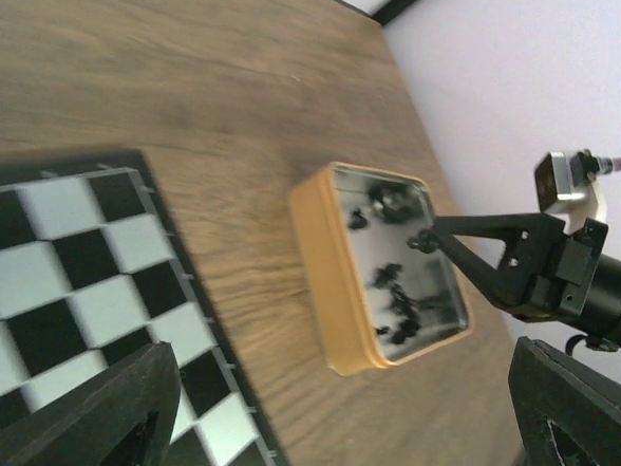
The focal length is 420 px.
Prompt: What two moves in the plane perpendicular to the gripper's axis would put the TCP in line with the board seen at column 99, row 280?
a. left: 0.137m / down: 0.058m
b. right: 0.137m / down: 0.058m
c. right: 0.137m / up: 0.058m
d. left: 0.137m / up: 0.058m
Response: a

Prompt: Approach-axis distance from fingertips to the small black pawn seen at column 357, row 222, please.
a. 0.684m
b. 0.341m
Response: b

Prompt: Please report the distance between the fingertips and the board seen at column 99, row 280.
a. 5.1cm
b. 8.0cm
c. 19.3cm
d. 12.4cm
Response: c

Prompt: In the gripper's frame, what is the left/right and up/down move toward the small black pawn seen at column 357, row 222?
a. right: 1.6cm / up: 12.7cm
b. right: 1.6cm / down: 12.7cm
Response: b

